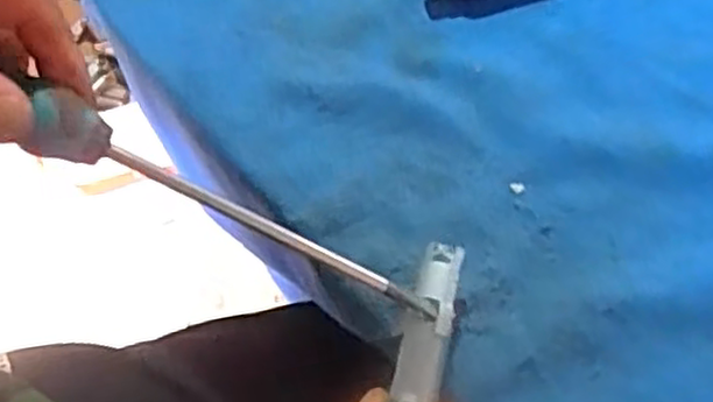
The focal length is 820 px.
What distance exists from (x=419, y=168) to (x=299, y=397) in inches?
6.49

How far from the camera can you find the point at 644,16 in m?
0.412

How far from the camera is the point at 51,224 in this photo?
3.578ft

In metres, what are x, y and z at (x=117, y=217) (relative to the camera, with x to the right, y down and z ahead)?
(-0.316, 0.020, 1.071)

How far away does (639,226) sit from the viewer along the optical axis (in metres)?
0.365

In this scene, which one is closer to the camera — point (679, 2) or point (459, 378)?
point (459, 378)

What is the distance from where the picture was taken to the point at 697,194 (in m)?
0.371

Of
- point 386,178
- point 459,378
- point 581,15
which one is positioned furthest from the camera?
point 581,15

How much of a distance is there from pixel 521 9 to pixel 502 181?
0.325ft

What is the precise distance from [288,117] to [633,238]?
16.1cm

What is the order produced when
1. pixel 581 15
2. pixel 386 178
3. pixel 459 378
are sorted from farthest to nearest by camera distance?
pixel 581 15 > pixel 386 178 > pixel 459 378

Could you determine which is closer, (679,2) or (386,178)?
(386,178)

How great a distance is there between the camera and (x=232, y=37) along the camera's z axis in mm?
409

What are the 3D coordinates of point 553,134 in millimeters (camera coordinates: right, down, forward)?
(89, -31, 383)

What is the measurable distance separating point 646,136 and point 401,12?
0.427ft

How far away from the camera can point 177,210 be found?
1.038 m

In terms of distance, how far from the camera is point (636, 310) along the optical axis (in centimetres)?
35.0

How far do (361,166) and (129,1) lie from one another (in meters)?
0.156

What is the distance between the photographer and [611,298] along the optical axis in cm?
35.2

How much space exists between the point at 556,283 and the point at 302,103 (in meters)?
0.139

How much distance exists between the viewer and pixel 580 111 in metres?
0.389

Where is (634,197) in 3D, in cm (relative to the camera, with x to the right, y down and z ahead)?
(12.0, -0.3, 37.1)
